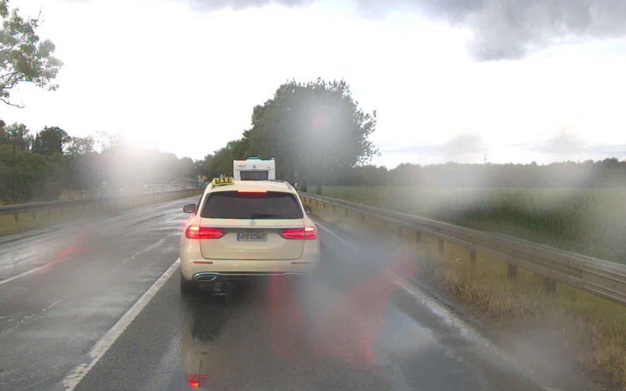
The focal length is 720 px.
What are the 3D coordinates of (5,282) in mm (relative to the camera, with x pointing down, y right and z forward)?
(1253, -4642, 10804)

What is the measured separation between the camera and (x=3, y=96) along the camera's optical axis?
29043 mm

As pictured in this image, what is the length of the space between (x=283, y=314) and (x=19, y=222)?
833 inches

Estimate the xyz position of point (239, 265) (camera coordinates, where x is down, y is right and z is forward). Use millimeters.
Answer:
(788, -861, 8514)

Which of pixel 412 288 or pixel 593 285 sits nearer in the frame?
pixel 593 285

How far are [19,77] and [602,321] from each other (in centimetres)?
3207

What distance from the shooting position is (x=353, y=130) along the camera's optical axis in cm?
6941

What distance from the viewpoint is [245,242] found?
880cm

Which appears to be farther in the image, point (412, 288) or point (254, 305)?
point (412, 288)

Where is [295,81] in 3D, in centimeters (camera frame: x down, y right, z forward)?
(-1068, -173, 7078)

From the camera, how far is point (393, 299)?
30.4 ft

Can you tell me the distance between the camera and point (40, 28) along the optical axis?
33.8 metres

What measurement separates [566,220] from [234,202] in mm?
19764

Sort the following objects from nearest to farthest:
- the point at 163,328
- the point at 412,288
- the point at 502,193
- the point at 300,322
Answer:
the point at 163,328 → the point at 300,322 → the point at 412,288 → the point at 502,193

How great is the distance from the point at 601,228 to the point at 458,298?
51.7ft

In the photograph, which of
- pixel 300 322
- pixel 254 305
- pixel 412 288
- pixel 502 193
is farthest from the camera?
pixel 502 193

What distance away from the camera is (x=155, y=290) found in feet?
32.7

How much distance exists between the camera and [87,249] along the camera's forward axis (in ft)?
52.6

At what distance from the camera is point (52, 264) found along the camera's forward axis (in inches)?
517

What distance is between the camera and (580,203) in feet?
91.1

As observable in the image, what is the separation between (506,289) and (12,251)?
36.3 ft

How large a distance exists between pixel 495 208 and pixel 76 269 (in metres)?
24.5

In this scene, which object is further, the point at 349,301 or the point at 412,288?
the point at 412,288
